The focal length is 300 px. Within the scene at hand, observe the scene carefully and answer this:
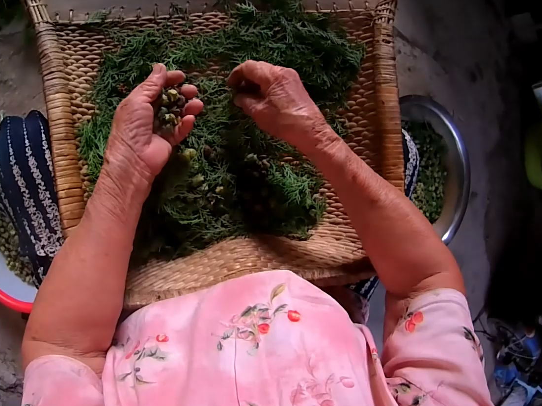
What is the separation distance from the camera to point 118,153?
0.824ft

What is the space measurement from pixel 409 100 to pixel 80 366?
2.773ft

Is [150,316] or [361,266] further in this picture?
[361,266]

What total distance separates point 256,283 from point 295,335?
0.228ft

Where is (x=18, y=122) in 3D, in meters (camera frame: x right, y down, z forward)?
(-0.273, -0.097, 0.238)

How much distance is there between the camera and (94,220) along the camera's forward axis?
9.34 inches

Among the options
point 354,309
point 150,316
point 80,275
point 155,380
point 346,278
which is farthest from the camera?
point 354,309

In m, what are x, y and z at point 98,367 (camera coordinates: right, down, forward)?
(-0.152, 0.152, 0.212)

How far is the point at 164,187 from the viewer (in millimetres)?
335

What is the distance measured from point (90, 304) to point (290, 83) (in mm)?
286

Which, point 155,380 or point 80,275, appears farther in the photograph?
point 80,275

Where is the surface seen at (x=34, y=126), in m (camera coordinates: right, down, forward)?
(-0.249, -0.088, 0.244)

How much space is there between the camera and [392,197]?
28.7 cm

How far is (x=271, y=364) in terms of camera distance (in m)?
0.23

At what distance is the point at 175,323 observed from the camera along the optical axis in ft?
0.86

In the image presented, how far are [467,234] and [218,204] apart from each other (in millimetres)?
1112

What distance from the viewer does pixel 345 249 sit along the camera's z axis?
408 millimetres

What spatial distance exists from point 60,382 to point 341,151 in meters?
0.33

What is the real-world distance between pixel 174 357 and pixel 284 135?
9.02 inches

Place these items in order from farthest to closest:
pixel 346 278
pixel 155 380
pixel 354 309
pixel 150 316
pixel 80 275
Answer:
pixel 354 309
pixel 346 278
pixel 150 316
pixel 80 275
pixel 155 380

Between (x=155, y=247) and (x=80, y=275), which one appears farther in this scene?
(x=155, y=247)

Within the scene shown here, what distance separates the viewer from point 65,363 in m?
0.18

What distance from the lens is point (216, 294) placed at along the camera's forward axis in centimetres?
28.1
